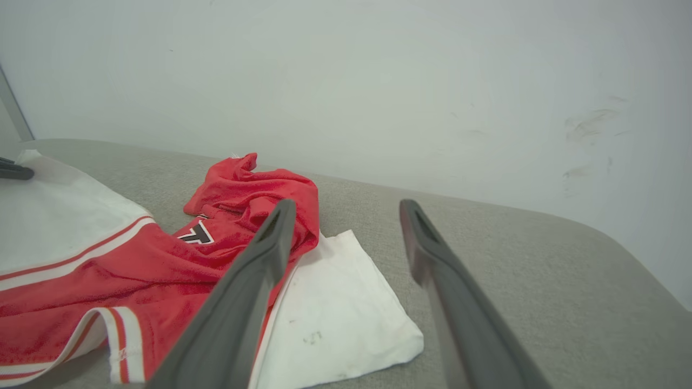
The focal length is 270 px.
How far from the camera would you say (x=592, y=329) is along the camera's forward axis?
0.220 m

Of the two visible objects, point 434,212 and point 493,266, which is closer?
point 493,266

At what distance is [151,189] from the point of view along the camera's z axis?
34.8 centimetres

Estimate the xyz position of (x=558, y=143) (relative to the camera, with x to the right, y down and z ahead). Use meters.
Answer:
(0.403, -0.091, 0.486)

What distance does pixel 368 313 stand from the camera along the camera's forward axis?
211 millimetres

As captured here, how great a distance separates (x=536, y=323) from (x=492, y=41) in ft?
1.432

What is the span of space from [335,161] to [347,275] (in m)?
0.388

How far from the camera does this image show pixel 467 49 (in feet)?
1.481

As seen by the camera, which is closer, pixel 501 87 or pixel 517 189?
pixel 501 87

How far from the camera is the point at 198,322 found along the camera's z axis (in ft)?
0.200

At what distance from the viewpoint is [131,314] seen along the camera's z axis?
0.511 ft

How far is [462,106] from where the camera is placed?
49.4 cm

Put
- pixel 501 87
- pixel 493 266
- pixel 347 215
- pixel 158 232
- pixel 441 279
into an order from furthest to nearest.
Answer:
1. pixel 501 87
2. pixel 347 215
3. pixel 493 266
4. pixel 158 232
5. pixel 441 279

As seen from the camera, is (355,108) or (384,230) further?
(355,108)

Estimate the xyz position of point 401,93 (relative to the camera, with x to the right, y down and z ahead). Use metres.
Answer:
(0.109, -0.189, 0.507)

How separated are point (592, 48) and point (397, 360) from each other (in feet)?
1.832

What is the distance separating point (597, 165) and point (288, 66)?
24.88 inches

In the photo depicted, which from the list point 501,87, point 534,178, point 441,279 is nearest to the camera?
point 441,279

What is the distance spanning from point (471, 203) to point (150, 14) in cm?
73.1

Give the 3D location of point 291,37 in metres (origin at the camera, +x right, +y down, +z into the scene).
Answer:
(-0.101, -0.295, 0.499)

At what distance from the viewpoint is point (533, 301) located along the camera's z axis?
242mm

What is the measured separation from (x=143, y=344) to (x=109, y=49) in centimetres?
74.6

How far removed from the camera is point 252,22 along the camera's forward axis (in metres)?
0.502
